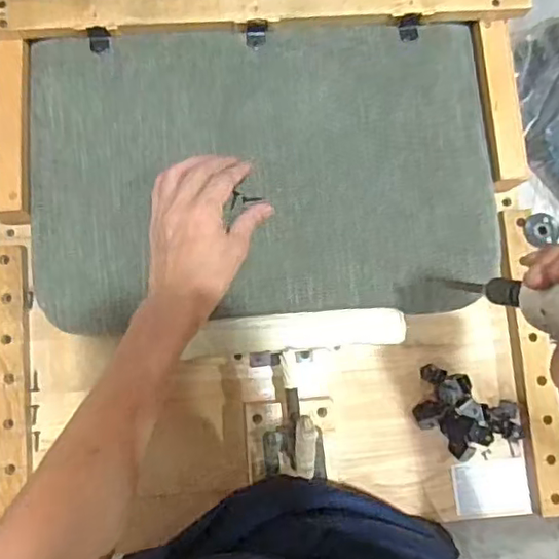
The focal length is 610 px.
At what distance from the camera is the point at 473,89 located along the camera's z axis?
601 millimetres

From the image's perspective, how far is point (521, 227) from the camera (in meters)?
0.62

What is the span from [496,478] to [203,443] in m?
0.29

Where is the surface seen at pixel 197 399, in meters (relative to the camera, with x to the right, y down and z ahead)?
(-0.081, 0.116, 0.595)

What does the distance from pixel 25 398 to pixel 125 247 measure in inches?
6.98

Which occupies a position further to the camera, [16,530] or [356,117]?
[356,117]

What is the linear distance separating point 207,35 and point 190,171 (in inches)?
6.01

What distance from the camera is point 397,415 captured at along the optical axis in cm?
61.8

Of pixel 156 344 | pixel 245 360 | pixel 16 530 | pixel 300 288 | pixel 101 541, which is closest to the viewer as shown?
pixel 16 530

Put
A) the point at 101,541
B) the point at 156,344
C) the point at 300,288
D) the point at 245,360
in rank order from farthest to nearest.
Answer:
the point at 245,360 > the point at 300,288 > the point at 156,344 > the point at 101,541

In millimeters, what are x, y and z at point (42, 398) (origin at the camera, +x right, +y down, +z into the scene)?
(-229, 113, 579)

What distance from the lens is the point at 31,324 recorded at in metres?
0.58

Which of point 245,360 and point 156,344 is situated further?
point 245,360

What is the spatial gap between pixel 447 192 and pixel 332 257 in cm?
13.1

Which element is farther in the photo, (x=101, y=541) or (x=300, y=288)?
(x=300, y=288)

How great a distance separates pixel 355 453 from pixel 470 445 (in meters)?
0.12

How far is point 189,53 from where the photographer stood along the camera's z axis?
56.4 cm

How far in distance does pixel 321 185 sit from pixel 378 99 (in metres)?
0.10

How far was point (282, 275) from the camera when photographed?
545mm

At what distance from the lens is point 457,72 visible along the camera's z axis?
0.60 meters

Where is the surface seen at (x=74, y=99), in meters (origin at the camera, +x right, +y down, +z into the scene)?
(-0.191, -0.169, 0.548)

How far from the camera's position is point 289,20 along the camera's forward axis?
22.24 inches

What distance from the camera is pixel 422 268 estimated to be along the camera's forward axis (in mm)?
562
